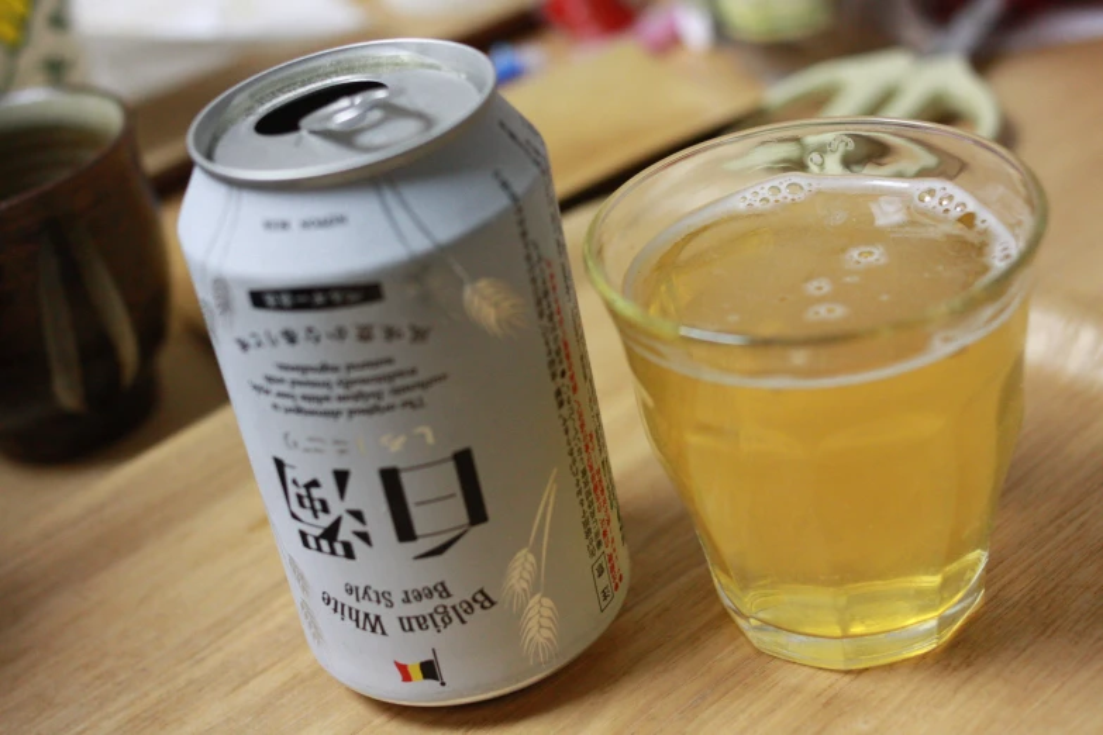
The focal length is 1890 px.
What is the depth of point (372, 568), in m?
0.351
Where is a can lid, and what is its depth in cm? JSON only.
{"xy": [340, 113], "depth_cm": 34.0}
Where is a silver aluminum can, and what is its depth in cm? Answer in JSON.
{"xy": [404, 368], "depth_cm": 33.0}
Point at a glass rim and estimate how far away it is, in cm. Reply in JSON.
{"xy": [837, 337], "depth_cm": 31.5}
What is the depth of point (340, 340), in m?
0.327
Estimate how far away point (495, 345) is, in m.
0.337
